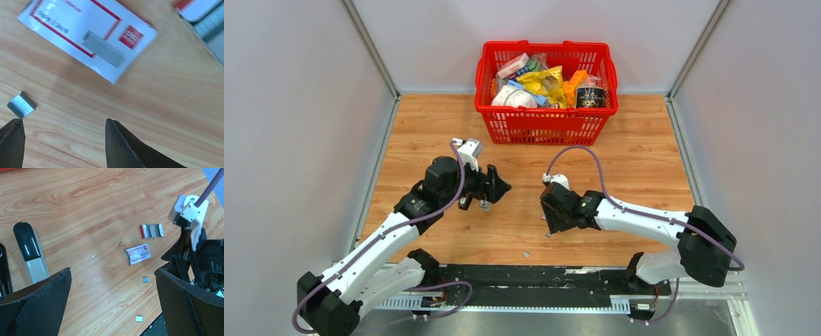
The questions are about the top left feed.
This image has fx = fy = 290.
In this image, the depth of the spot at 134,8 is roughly 7 inches.
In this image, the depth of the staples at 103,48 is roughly 6 inches.
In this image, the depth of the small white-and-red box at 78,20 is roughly 6 inches.
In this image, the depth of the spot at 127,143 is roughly 4 inches.
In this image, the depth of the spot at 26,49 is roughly 7 inches.
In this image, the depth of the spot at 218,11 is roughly 6 inches.
